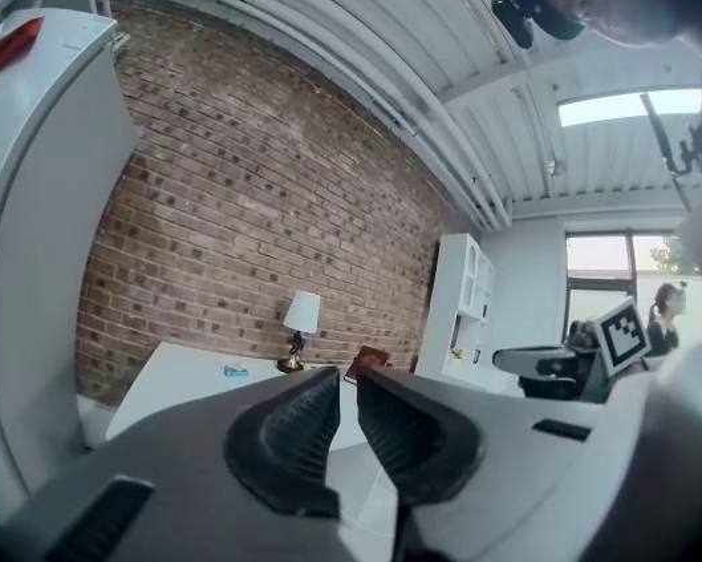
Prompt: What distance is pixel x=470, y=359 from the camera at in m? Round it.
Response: 1.81

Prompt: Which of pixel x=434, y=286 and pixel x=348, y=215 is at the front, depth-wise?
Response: pixel x=348, y=215

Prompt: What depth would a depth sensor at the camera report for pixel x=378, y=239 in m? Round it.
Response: 1.33

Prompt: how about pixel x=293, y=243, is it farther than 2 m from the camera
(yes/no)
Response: No.

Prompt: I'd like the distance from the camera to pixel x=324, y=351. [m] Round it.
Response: 1.13

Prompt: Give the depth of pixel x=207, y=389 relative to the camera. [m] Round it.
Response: 0.50

